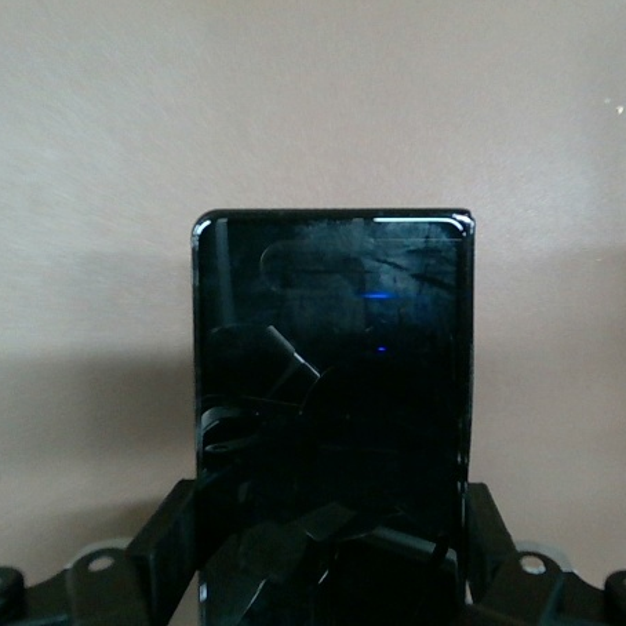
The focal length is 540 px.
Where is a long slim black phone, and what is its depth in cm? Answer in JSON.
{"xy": [335, 312], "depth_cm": 13.2}
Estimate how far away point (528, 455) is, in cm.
23.3
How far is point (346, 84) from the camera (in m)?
0.196
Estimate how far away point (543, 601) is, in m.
0.097
